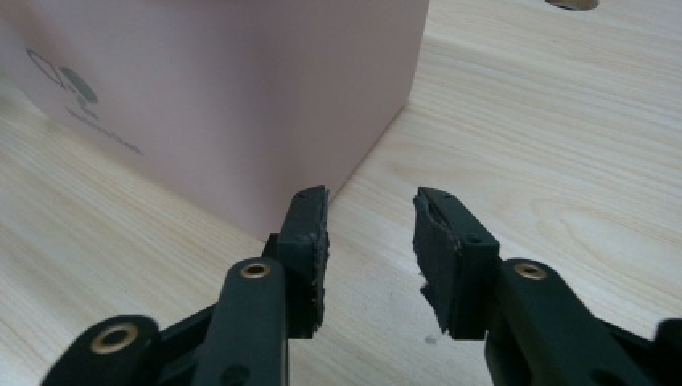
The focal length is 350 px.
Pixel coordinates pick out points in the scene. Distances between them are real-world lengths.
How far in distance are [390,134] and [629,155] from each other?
140 mm

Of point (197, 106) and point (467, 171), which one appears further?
point (467, 171)

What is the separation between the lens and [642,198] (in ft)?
0.603

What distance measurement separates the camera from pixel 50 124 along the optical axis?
8.49 inches

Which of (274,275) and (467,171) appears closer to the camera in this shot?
(274,275)

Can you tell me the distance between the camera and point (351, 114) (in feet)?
0.516

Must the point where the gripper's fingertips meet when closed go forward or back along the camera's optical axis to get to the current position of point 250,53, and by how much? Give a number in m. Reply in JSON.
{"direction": "back", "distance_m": 0.020}

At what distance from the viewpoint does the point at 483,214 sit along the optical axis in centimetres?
17.9

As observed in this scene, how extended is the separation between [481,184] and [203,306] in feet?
0.498

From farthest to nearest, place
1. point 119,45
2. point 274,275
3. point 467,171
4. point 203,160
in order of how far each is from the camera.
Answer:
point 467,171
point 203,160
point 119,45
point 274,275

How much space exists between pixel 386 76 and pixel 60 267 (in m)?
0.180

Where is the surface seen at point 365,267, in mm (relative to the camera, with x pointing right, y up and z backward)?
(12, -35, -161)

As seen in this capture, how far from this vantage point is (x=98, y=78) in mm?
127

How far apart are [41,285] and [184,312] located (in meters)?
0.070

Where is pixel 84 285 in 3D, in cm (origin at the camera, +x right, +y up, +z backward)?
(-11.5, -4.2, -15.6)

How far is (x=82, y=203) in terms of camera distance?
18.3cm

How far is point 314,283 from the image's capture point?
0.252 feet

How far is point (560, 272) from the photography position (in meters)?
0.159

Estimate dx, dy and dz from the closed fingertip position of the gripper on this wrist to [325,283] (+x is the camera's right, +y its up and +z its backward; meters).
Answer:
(-0.015, -0.034, -0.044)

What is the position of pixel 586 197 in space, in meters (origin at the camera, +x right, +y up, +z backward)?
(0.131, -0.002, -0.185)

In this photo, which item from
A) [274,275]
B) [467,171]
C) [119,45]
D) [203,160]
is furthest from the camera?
[467,171]

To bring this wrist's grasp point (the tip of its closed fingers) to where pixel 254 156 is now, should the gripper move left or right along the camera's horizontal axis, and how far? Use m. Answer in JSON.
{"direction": "left", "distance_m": 0.038}

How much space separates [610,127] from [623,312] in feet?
0.410

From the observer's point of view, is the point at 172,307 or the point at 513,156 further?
the point at 513,156

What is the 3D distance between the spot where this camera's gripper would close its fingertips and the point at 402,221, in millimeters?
68

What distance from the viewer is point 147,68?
3.96 inches

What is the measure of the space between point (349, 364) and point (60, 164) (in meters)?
0.193
